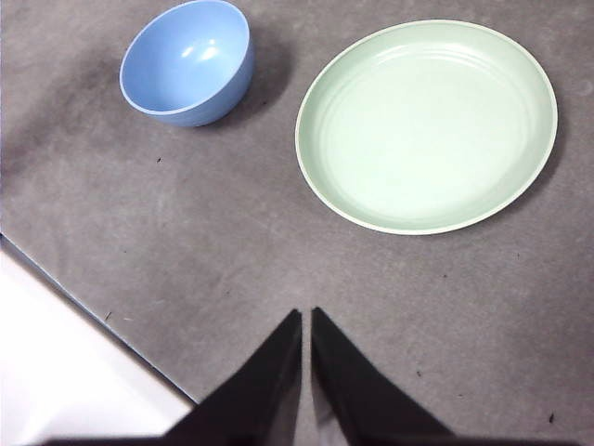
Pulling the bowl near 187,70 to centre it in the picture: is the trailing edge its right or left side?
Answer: left
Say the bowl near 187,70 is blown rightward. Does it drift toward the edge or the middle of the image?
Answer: the middle
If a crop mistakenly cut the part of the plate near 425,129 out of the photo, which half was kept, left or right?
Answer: left
